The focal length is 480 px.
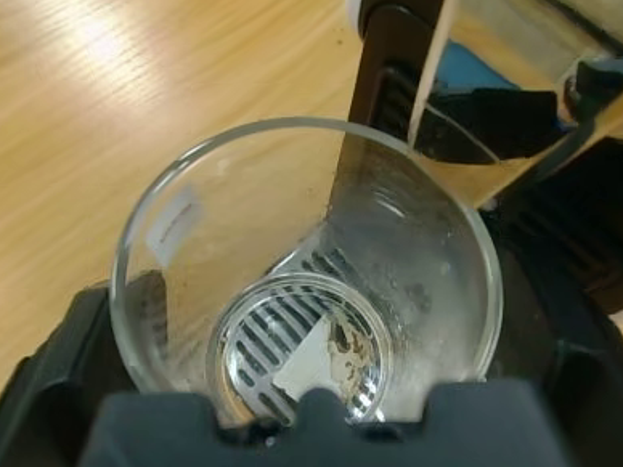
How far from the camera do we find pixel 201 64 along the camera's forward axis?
10.19 inches

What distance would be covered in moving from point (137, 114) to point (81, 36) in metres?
0.06

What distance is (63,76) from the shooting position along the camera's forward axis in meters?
0.25

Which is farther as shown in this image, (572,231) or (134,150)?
(134,150)

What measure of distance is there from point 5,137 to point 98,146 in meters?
0.04

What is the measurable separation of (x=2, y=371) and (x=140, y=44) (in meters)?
0.17

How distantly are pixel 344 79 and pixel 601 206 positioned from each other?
0.19 meters

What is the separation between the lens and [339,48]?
274 mm

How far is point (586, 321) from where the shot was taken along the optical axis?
0.08 m

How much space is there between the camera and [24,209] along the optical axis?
211 mm

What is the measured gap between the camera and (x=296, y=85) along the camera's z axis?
259 mm

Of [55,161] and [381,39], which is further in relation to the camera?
[55,161]

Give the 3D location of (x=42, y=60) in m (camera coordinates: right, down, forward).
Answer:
(-0.135, -0.086, 0.250)

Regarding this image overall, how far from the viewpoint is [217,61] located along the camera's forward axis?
0.26m

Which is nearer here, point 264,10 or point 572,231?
point 572,231

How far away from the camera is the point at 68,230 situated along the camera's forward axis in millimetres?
208

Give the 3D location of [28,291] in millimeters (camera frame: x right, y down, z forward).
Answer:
(-117, 24, 194)

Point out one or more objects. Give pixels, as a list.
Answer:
- cup (310, 249)
